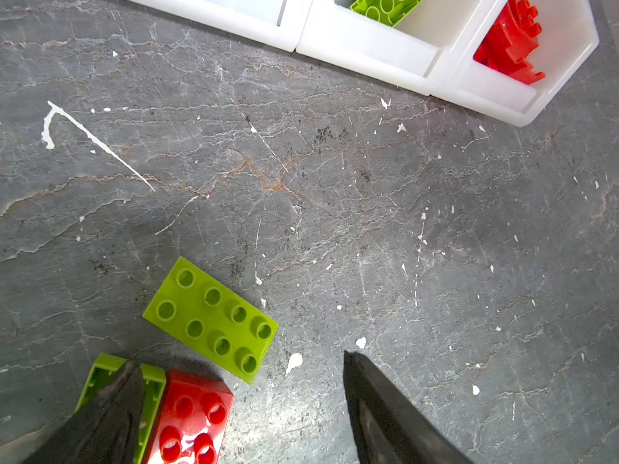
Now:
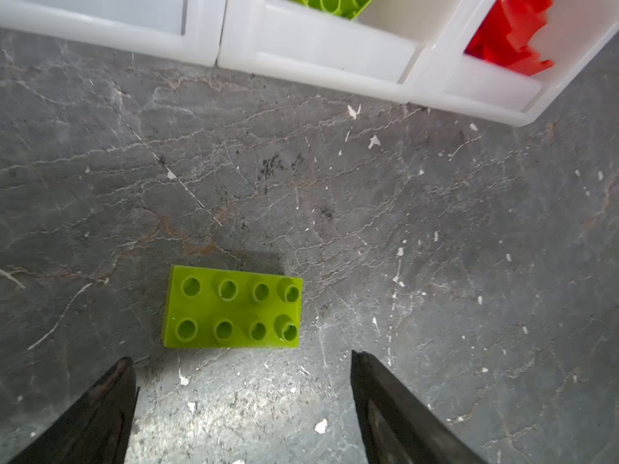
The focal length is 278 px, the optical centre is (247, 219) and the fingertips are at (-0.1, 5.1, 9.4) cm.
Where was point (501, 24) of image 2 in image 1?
[502, 41]
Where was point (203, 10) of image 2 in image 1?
[294, 10]
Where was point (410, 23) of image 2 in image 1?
[432, 33]
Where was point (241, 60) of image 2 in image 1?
[313, 48]
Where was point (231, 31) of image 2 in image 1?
[309, 27]
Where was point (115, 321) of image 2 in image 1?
[213, 226]
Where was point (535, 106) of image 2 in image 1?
[532, 109]
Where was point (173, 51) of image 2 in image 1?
[269, 38]
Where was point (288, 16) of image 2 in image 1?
[350, 20]
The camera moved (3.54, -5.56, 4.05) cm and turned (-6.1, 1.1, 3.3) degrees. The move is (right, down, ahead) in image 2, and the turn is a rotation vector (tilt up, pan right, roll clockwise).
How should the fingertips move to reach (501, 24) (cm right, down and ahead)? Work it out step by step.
Match in image 1: (502, 41)
Lens distortion: small, but non-square pixels can throw off triangulation
Depth by eye ≈ 16.7 cm
Right of the camera ≈ 15.3 cm
Down from the camera ≈ -11.0 cm
From the fingertips = (right, down, depth) − fingertips = (15.3, -11.0, 16.7) − (-0.1, 5.1, 9.4) = (15.4, -16.1, 7.3) cm
Is that point where the fingertips would close? no
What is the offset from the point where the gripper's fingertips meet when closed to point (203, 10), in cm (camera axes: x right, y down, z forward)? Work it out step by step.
Match in image 1: (294, 10)
Lens distortion: small
With the camera's turn undone = (294, 10) rotated by (6.1, -1.1, -3.3) degrees = (279, -42)
Parallax in x = 279 − 203 = 76 px
Pixels from centre = 279 − 247 = 32 px
Depth = (focal length × move right − pixels from centre × move ahead) / parallax = (278 × 3.54 − 32 × 4.05) / 76 = (984.12 − 129.6) / 76 = 854.52 / 76 = 11.2 cm
Right of the camera ≈ -1.8 cm
Down from the camera ≈ -7.8 cm
From the fingertips = (right, down, depth) − fingertips = (-1.8, -7.8, 11.2) − (-0.1, 5.1, 9.4) = (-1.7, -12.9, 1.8) cm
Is that point where the fingertips would close? no
